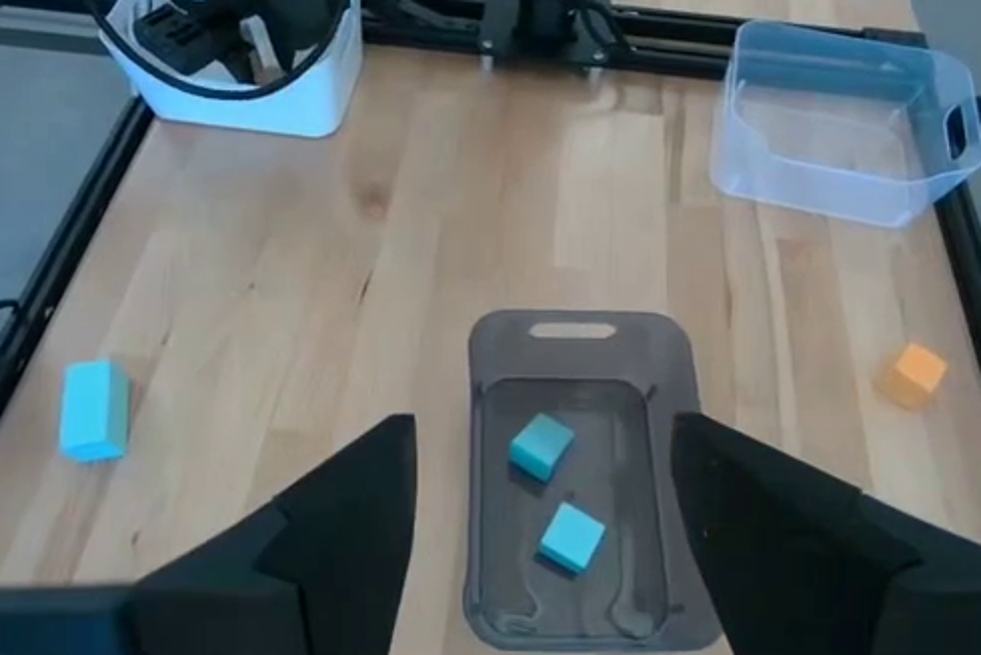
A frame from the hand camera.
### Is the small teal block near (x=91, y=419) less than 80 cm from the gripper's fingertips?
Yes

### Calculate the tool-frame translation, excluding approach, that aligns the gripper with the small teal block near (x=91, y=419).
Left: 28.1 cm, down: 14.9 cm

